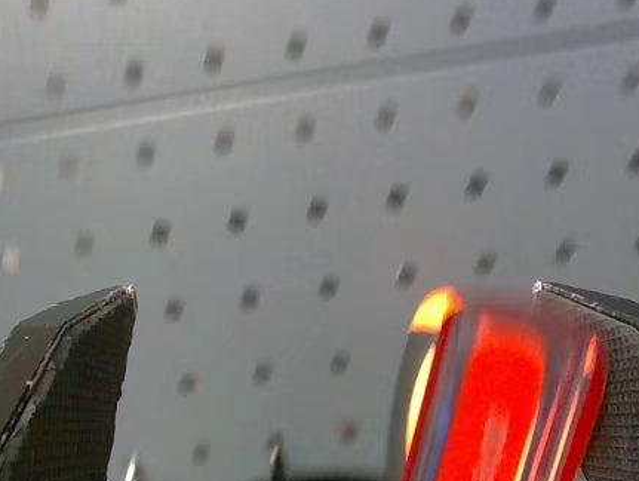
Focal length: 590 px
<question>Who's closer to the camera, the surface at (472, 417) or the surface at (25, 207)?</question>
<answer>surface at (472, 417)</answer>
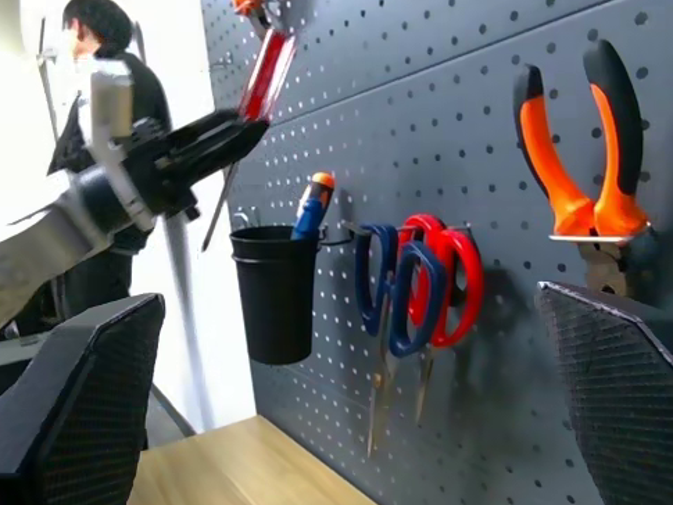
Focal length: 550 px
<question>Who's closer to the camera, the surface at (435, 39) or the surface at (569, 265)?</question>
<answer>surface at (569, 265)</answer>
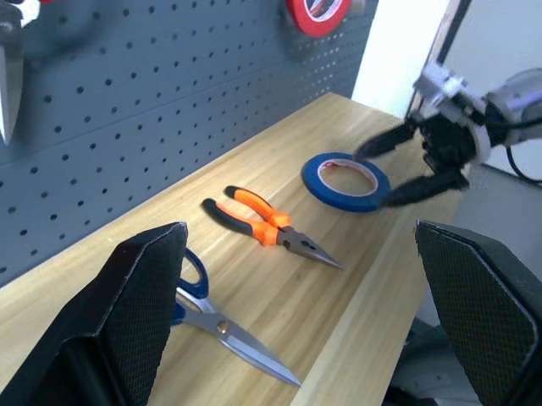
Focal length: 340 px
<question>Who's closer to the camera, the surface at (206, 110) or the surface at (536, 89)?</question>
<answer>surface at (536, 89)</answer>
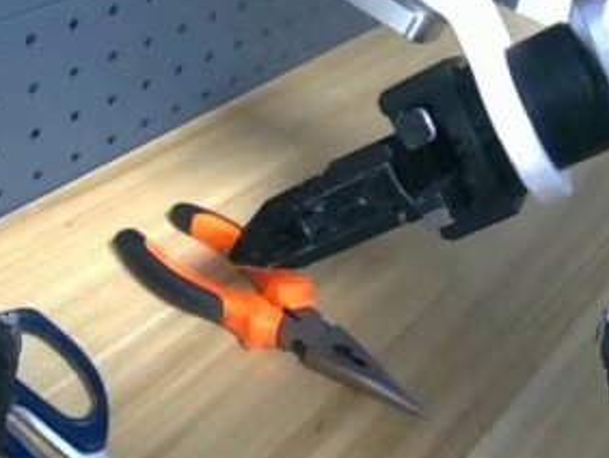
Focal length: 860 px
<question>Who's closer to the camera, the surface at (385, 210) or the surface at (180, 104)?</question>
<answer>surface at (385, 210)</answer>
